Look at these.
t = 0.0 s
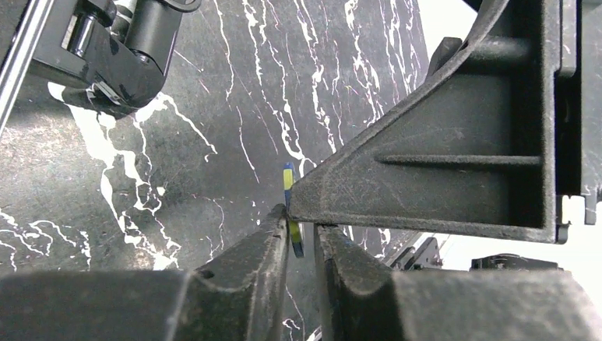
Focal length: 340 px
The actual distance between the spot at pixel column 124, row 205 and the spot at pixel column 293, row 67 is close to 172 mm.
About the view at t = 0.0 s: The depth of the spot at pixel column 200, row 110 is 204 mm.
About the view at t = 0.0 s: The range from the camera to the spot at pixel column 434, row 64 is 178 mm.
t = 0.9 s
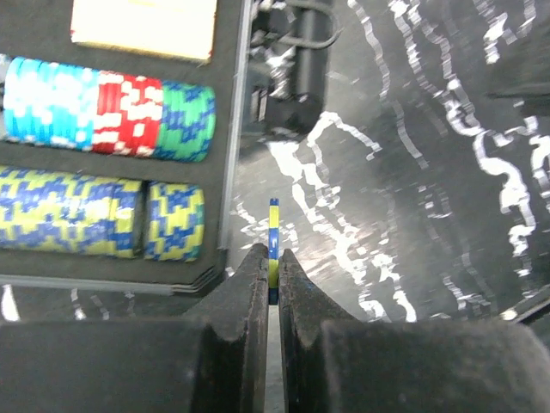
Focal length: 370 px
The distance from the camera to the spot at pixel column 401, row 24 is 271 mm.
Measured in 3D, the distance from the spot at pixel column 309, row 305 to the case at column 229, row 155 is 124 mm.
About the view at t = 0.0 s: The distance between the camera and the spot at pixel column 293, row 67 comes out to 278 mm.
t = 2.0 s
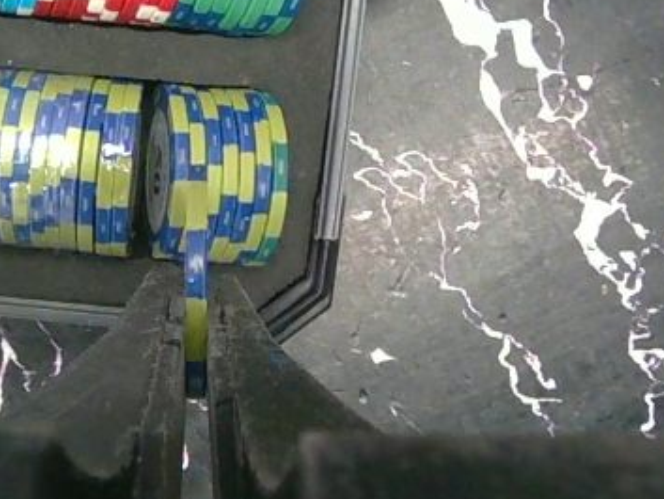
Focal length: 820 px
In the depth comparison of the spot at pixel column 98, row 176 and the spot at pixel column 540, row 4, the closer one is the spot at pixel column 98, row 176.
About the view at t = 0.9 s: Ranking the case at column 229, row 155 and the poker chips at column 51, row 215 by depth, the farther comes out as the case.
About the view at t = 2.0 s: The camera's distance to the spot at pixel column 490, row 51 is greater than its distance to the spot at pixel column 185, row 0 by 73 mm.
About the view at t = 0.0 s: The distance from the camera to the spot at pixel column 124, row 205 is 165 mm.
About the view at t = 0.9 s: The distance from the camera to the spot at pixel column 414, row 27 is 273 mm.
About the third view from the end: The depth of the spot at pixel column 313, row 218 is 119 mm.
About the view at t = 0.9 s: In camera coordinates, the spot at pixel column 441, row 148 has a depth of 275 mm.
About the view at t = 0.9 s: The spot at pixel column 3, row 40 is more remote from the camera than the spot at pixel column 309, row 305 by 91 mm.
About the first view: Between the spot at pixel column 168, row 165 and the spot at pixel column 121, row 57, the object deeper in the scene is the spot at pixel column 168, row 165.
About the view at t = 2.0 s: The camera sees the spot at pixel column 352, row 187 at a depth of 237 mm.
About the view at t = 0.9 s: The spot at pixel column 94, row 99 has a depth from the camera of 170 mm.
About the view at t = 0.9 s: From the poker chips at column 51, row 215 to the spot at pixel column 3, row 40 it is 89 mm.
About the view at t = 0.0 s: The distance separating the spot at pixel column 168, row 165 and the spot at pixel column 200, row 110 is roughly 40 mm.
